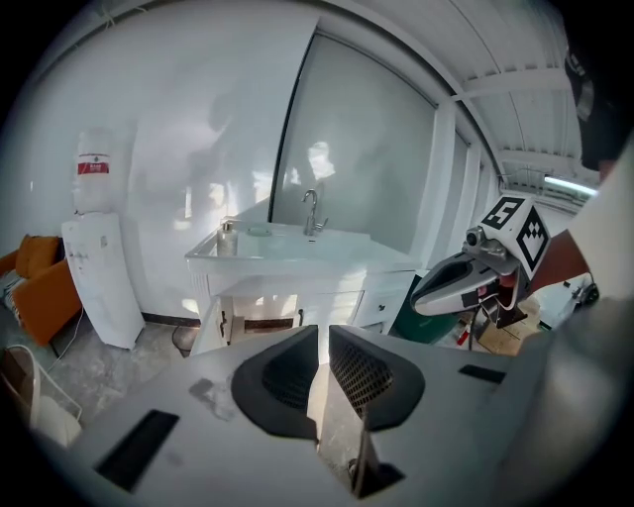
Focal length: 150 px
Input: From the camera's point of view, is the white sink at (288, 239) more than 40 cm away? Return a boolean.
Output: True
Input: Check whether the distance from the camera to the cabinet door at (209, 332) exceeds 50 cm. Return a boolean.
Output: False
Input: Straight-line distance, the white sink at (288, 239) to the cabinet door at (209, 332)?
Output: Approximately 55.6 cm
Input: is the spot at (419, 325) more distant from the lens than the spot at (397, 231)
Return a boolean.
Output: False
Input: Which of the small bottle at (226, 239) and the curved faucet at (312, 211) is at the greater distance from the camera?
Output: The curved faucet
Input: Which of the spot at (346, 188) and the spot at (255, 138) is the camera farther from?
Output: The spot at (346, 188)
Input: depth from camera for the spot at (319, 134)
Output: Approximately 88.6 cm
